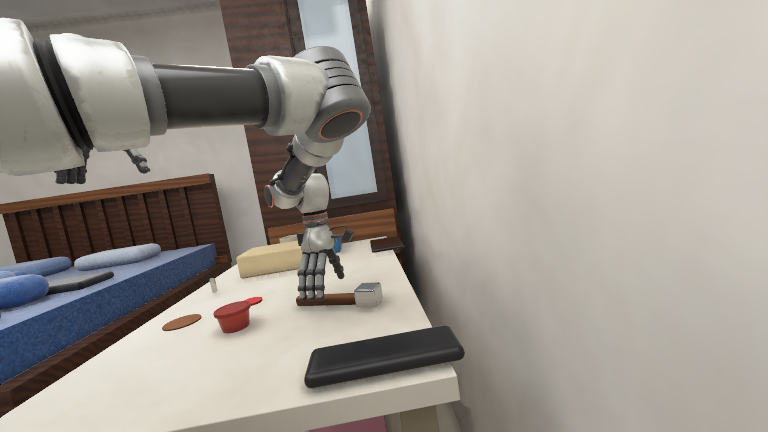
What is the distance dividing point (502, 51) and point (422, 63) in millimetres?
527

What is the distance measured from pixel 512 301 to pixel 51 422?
0.780 m

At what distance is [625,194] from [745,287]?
110 mm

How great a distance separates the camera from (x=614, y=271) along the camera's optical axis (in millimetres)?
328

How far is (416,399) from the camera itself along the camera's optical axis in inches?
17.98

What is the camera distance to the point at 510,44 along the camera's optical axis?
1.493ft

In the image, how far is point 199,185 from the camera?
3044 millimetres

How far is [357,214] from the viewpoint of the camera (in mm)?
1660

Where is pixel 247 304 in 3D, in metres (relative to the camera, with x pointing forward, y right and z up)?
(0.758, -0.326, -0.211)

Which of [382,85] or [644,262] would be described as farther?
[382,85]

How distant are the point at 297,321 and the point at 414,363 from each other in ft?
1.182

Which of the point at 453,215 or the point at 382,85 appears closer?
the point at 453,215

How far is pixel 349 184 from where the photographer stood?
164.1cm

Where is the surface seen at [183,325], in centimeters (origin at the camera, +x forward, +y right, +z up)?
(81.3, -51.4, -28.0)

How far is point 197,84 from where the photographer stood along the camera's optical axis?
1.023ft

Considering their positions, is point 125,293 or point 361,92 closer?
point 361,92

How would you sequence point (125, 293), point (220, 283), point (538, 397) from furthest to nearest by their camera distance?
1. point (125, 293)
2. point (220, 283)
3. point (538, 397)

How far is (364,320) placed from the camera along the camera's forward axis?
689 millimetres

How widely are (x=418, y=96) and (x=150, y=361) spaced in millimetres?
1019

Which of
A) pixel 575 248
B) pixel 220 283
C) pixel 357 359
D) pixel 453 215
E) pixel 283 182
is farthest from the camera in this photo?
pixel 220 283

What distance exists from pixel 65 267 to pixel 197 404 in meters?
3.324

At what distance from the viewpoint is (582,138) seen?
0.343 metres

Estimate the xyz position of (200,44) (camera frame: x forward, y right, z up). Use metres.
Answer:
(3.187, -1.843, 1.722)
